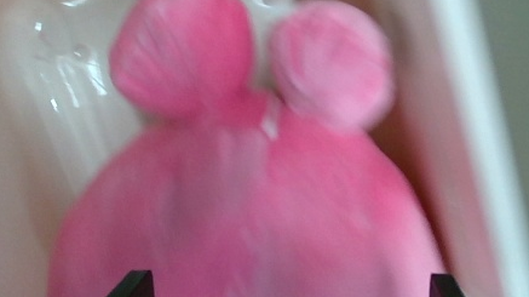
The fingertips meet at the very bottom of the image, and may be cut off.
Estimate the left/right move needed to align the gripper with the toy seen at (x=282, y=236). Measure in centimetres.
0.7 cm to the left
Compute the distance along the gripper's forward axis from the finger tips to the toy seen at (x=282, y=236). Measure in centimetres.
~2.6 cm
